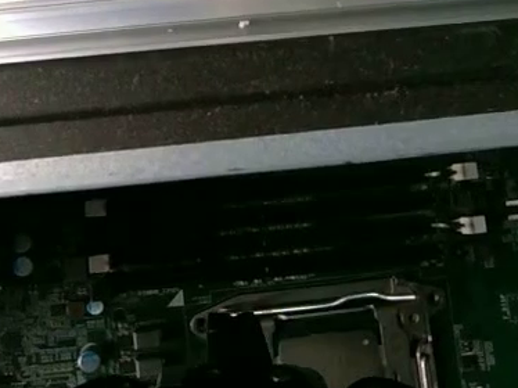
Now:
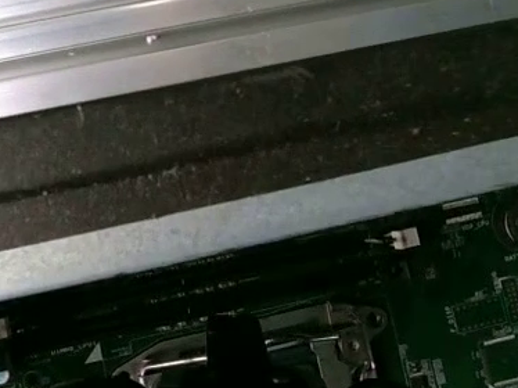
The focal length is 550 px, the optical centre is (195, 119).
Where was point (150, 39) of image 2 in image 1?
[243, 24]
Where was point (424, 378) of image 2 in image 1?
[474, 358]
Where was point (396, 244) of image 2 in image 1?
[464, 229]
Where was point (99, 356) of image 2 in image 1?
[180, 302]
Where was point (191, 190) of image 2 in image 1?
[407, 108]
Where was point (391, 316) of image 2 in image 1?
[449, 297]
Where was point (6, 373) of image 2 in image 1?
[100, 304]
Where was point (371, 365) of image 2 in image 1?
[428, 338]
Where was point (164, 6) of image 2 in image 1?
out of view
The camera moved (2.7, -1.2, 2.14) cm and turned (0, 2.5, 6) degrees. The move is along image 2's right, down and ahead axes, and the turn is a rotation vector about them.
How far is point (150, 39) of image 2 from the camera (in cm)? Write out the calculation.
In image 1: (243, 24)
Lens distortion: small
Without the rotation = (243, 24) rotated by (0, -2.5, -6) degrees = (209, 21)
Parallax in x = 209 - 150 = 59 px
Pixels from centre = 209 - 195 = 14 px
Depth = (focal length * move right - pixels from centre * move ahead) / parallax = (550 * 2.7 - 14 * 2.14) / 59 = (1485 - 29.96) / 59 = 1455.04 / 59 = 24.7 cm
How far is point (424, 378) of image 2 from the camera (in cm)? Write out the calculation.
In image 1: (474, 358)
Lens distortion: small
Without the rotation = (474, 358) rotated by (0, -2.5, -6) degrees = (467, 324)
Parallax in y = 324 - 378 = -54 px
Pixels from centre = 324 - 119 = 205 px
Depth = (focal length * move down - pixels from centre * move ahead) / parallax = (550 * (-1.2) - 205 * 2.14) / (-54) = (-660 - 438.7) / (-54) = -1098.7 / (-54) = 20.3 cm
